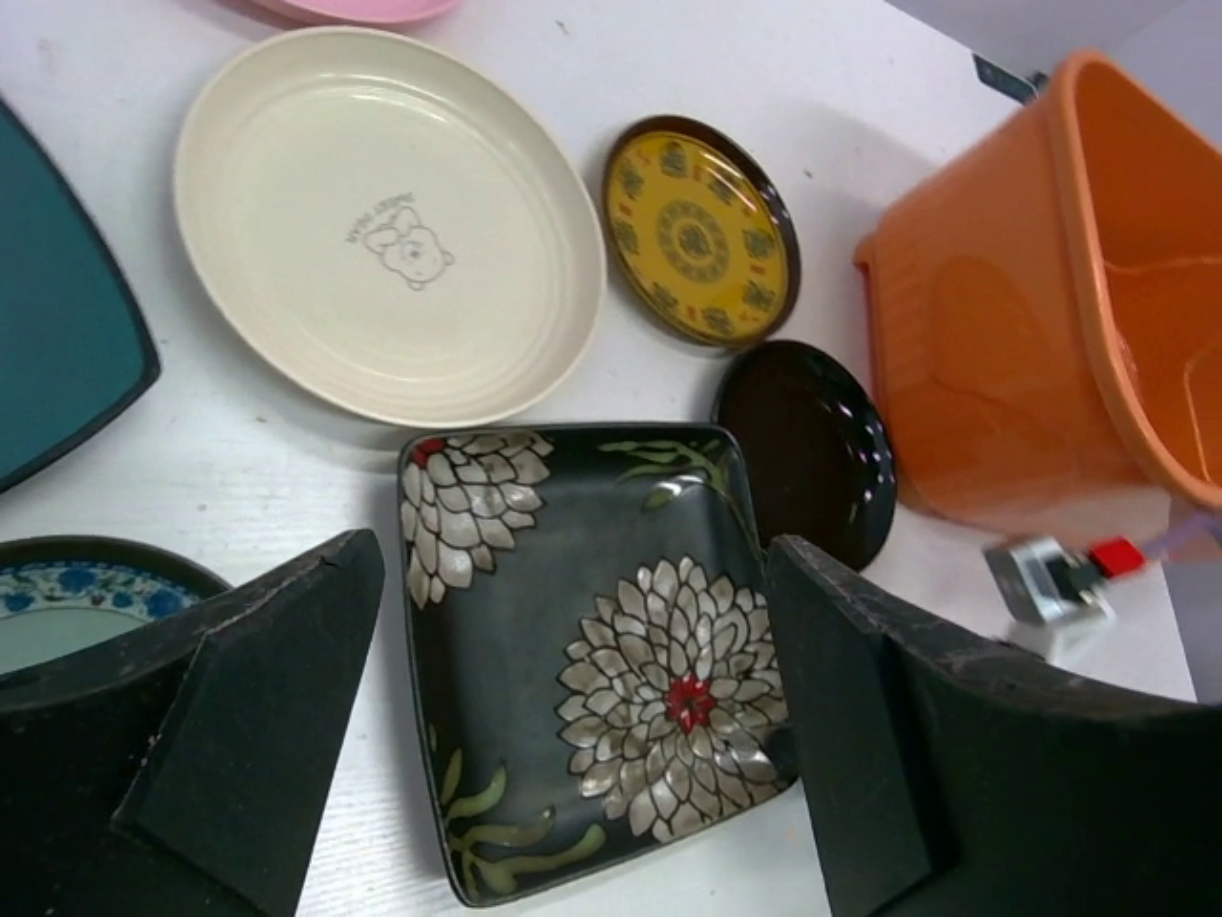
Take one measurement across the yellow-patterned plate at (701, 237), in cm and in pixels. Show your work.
True size ≈ 14.6 cm
Edges: (631, 129), (767, 332)
Size in pixels = √((767 − 631)² + (332 − 129)²) = 244 px
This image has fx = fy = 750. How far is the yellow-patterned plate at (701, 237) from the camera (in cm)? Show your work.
Distance = focal length × true size / size in pixels = 750 × 14.6 / 244 = 44.9 cm
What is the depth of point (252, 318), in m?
0.306
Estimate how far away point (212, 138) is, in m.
0.309
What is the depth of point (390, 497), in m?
0.331
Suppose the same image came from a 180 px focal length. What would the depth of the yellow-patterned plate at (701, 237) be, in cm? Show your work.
Distance = focal length × true size / size in pixels = 180 × 14.6 / 244 = 10.8 cm
